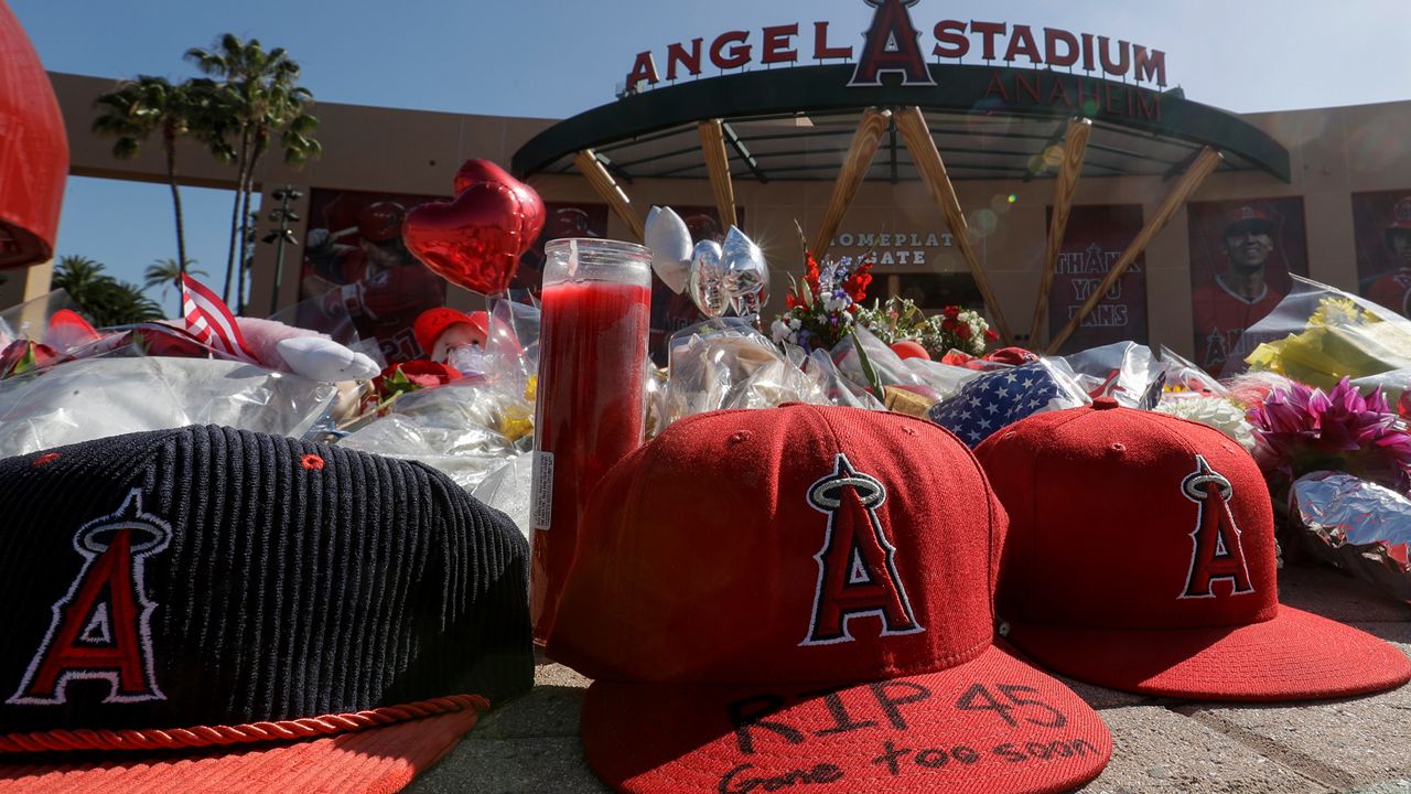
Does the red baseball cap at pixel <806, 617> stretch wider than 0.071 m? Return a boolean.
true
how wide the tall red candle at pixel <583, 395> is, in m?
0.055
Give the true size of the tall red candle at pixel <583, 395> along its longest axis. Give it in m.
0.208
